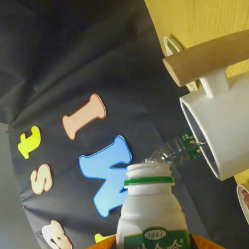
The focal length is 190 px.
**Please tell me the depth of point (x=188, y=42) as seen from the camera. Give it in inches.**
14.4 in

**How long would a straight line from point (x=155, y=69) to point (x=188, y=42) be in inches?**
22.0 in

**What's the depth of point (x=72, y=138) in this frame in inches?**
39.6 in

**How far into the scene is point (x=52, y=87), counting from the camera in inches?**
44.0 in

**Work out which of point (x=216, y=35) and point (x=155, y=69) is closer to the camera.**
point (x=216, y=35)

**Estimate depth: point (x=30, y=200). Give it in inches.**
41.3 in

